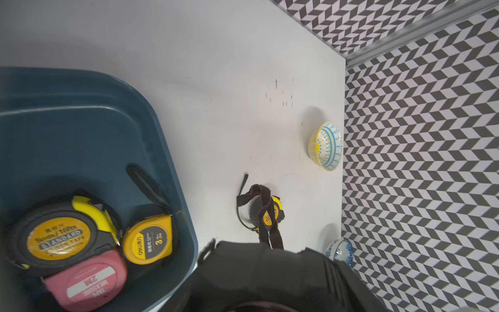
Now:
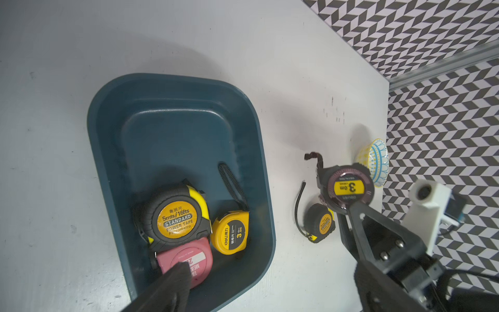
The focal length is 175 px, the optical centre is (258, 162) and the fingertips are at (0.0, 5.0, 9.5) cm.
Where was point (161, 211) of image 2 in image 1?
[30, 232]
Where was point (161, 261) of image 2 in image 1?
[51, 285]
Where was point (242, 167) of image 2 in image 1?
[157, 168]
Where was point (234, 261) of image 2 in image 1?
[159, 269]
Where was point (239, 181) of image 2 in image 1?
[158, 183]
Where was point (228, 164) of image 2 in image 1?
[141, 165]
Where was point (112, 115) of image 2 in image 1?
out of view
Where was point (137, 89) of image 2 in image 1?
out of view
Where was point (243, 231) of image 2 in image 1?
[165, 236]
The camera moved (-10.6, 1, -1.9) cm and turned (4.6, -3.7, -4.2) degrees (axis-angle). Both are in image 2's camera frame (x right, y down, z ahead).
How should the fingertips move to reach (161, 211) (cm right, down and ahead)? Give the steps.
Match in image 1: (30, 232)
Lens distortion: small
Corrected for the turn = (30, 232) rotated by (-4.6, 3.7, 4.2) degrees = (47, 227)
Shift in x = 47 - 161 = -114 px
Pixels from centre = 47 - 258 = -211 px
Depth = (focal length * move right - pixels from centre * move ahead) / shift = (175 * (-10.6) - (-211) * (-1.9)) / (-114) = (-1855 - 400.9) / (-114) = -2255.9 / (-114) = 19.8 cm
Right of the camera ≈ -11.1 cm
Down from the camera ≈ 5.2 cm
Offset = (right, down, depth) - fingertips = (-11.1, 5.2, 19.8) - (0.0, 5.0, 9.5) = (-11.1, 0.2, 10.3) cm
Between the fingers? no
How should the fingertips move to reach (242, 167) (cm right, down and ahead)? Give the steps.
Match in image 1: (157, 168)
Lens distortion: small
Corrected for the turn = (157, 168) rotated by (-4.6, 3.7, 4.2) degrees = (170, 175)
Shift in x = 170 - 242 = -72 px
Pixels from centre = 170 - 258 = -88 px
Depth = (focal length * move right - pixels from centre * move ahead) / shift = (175 * (-10.6) - (-88) * (-1.9)) / (-72) = (-1855 - 167.2) / (-72) = -2022.2 / (-72) = 28.1 cm
Right of the camera = (x - centre x) * depth / focal length = (242 - 258) * 28.1 / 175 = -2.6 cm
Down from the camera = (y - centre y) * depth / focal length = (167 - 162) * 28.1 / 175 = 0.8 cm
Offset = (right, down, depth) - fingertips = (-2.6, 0.8, 28.1) - (0.0, 5.0, 9.5) = (-2.6, -4.2, 18.6) cm
Between the fingers? no
